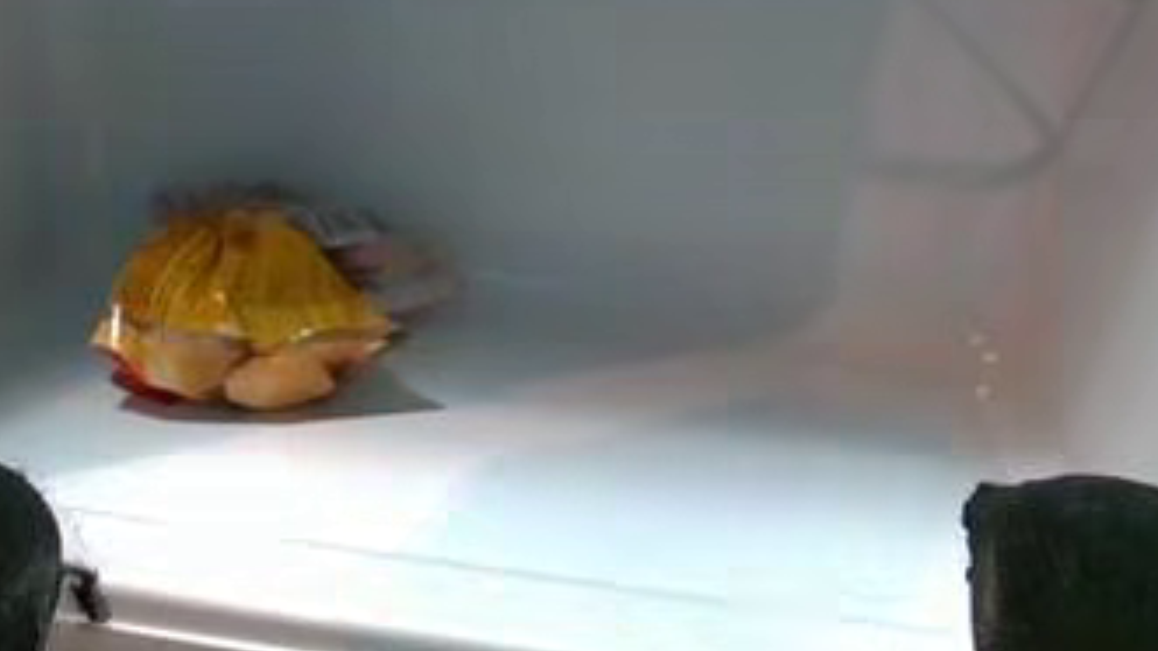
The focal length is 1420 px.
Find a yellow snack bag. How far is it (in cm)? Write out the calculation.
Position in the image: (225, 292)
Opposite edges: (97, 331), (338, 273)
Size in the image = √((338 − 97)² + (331 − 273)²) = 248 px
Physical size ≈ 7.7 cm
Distance = focal length × physical size ÷ size in the image = 1420 × 7.7 ÷ 248 = 44.1 cm
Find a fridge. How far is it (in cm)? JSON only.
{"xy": [907, 12], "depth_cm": 44.2}
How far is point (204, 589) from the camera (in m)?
0.364
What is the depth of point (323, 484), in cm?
40.6
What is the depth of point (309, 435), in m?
0.427
